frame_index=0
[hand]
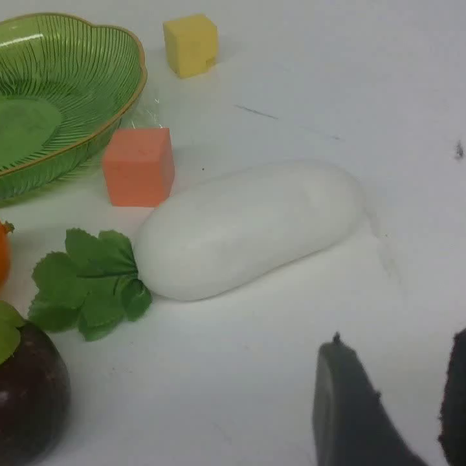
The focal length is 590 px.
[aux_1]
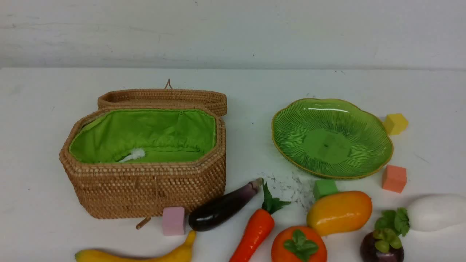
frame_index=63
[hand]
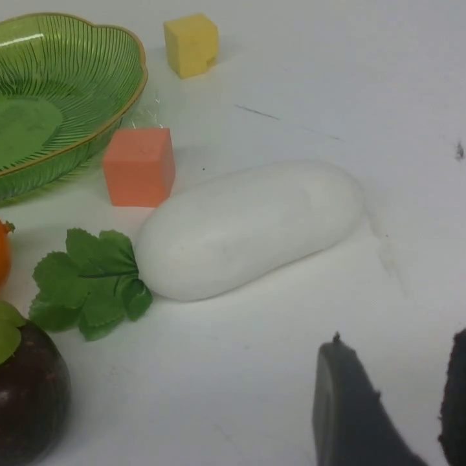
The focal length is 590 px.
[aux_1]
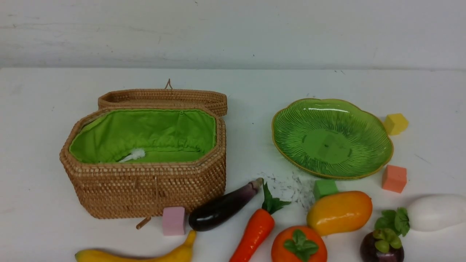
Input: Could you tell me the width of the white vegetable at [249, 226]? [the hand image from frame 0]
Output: Around 5.5 cm.
